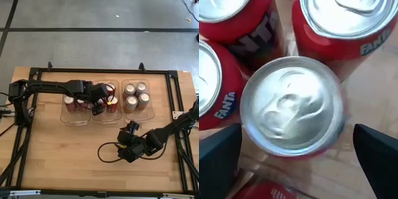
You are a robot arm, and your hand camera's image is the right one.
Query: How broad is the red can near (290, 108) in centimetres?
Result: 5.7 cm.
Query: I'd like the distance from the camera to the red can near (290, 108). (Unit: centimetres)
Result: 9.5 cm.
